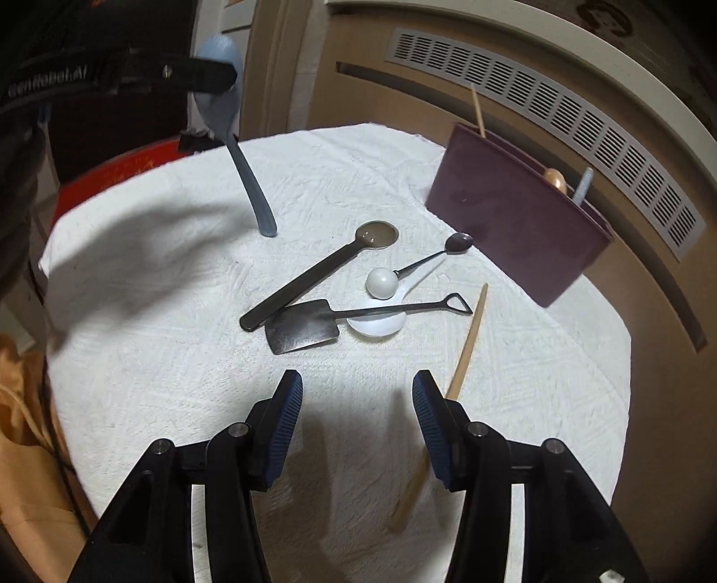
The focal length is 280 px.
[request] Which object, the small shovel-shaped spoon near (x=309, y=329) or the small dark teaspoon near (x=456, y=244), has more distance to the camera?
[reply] The small dark teaspoon.
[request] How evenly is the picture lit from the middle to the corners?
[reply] The middle is fairly bright, while the corners fall away into darkness.
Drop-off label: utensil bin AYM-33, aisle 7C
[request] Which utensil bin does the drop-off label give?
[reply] Bin AYM-33
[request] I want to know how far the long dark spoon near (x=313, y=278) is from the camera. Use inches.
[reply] 7.5 inches.
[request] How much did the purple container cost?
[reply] The photo can't tell me that.
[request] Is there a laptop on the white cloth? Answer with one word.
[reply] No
